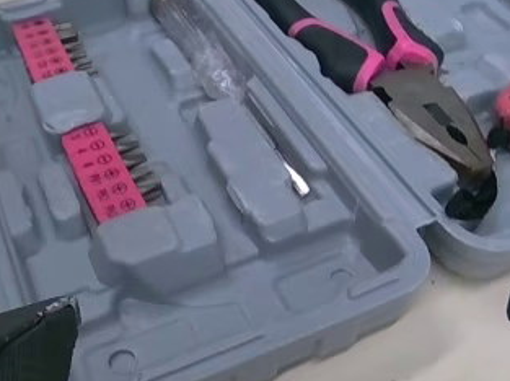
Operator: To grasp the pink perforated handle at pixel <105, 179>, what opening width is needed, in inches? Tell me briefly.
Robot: Approximately 0.6 in.
